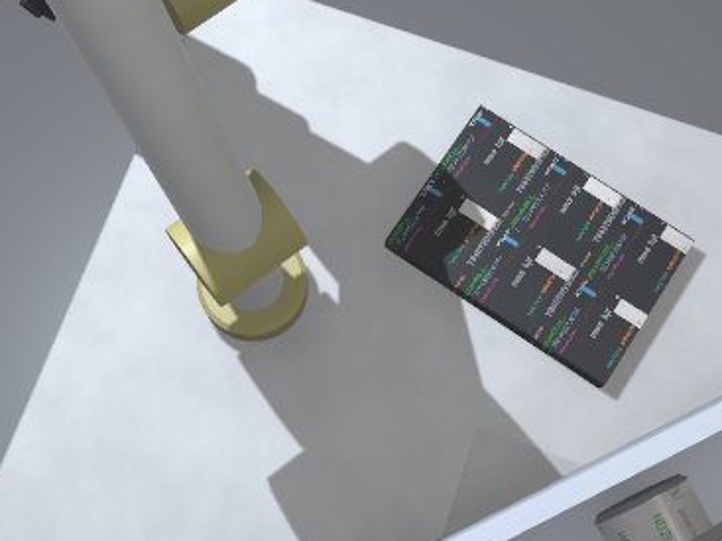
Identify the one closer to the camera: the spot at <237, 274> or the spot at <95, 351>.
the spot at <237, 274>
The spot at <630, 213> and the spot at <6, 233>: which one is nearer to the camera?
the spot at <630, 213>
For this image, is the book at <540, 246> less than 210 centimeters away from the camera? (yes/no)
yes
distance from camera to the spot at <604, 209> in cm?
92.6 centimeters
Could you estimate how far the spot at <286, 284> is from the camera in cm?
89.7 centimeters
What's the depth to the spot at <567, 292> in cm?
91.0 centimeters
